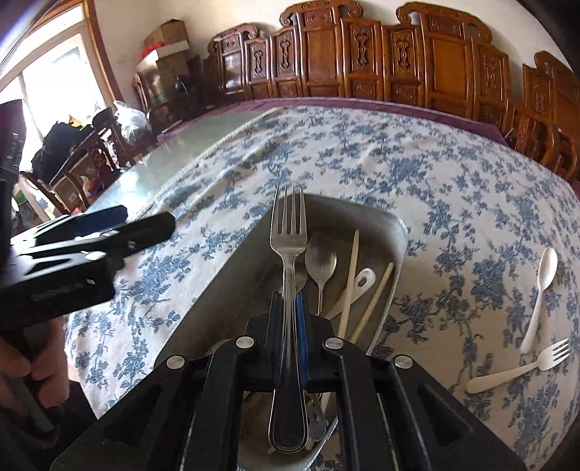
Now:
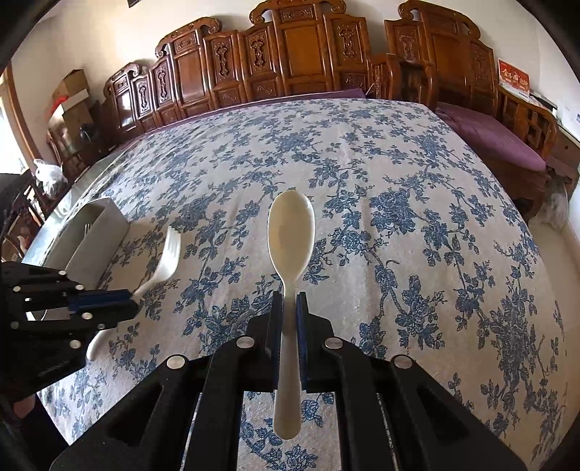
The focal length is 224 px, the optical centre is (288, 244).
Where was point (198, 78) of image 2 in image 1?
[330, 58]
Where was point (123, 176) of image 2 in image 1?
[295, 152]
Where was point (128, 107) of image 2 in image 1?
[236, 69]
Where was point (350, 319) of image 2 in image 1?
out of view
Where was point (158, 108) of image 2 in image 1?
[275, 77]
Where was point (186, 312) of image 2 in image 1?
[511, 406]
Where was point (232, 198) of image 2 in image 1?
[519, 274]
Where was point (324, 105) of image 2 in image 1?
[515, 161]
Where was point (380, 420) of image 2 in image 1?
on the gripper
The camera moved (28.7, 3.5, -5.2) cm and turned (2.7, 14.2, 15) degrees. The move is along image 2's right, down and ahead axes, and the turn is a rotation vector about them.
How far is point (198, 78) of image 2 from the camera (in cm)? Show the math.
Same point in image 1: (330, 58)
Lens distortion: too large to triangulate
Estimated depth: about 100.4 cm
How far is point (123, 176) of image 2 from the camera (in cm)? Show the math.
Same point in image 1: (295, 152)
Lens distortion: too large to triangulate
Estimated depth: about 42.3 cm
